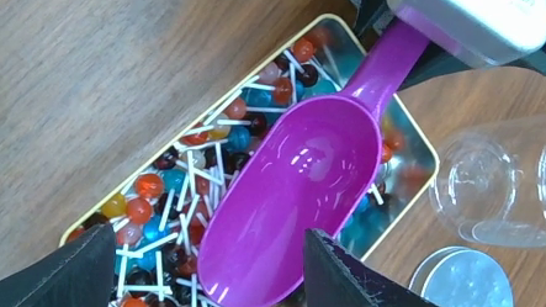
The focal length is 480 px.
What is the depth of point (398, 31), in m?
0.24
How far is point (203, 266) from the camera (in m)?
0.25
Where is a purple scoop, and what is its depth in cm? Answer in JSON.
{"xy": [313, 167], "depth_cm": 26.1}
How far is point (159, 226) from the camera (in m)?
0.24
